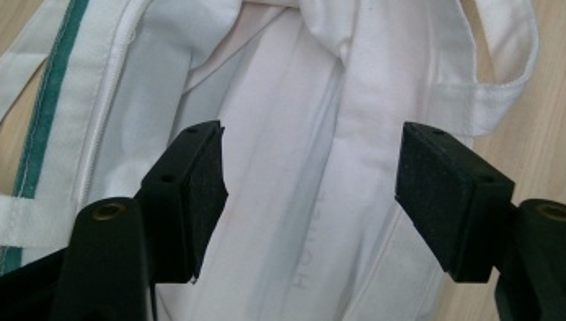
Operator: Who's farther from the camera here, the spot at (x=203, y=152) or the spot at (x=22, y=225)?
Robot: the spot at (x=22, y=225)
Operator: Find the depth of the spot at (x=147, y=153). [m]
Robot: 0.21 m
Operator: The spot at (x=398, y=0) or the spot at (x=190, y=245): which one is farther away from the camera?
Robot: the spot at (x=398, y=0)
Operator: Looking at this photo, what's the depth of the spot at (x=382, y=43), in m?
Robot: 0.19 m
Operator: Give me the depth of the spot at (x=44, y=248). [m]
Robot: 0.18 m
